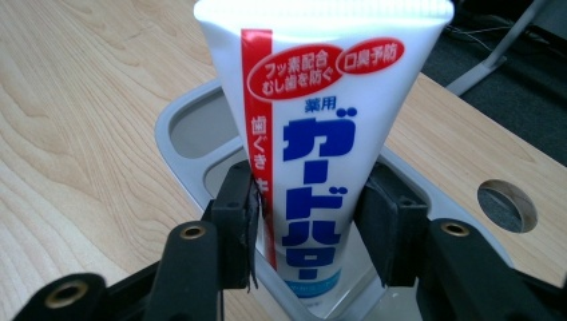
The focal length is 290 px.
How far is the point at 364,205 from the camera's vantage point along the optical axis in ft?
0.286

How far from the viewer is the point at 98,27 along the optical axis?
33.5cm

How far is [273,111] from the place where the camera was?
6.4cm

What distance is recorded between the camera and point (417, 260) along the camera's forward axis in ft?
0.244

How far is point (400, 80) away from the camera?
0.201 ft

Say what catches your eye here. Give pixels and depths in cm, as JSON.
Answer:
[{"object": "toothpaste tube", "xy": [321, 134], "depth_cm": 6.9}]

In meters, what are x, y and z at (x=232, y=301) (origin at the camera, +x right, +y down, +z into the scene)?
(-0.034, 0.095, 0.194)

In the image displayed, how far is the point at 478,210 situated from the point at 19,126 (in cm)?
40.5

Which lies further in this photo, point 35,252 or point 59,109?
point 59,109

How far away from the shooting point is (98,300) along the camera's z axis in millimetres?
52

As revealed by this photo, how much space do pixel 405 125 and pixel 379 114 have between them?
0.246 metres

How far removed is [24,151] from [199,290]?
11.03 inches

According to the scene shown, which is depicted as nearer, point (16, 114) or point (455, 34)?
point (16, 114)

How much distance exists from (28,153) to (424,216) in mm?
302

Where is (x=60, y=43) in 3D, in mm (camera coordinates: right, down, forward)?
(-243, -128, 316)

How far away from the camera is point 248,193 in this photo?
7.9 cm

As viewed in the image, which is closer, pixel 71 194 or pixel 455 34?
pixel 71 194

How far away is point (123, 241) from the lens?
21.0 cm
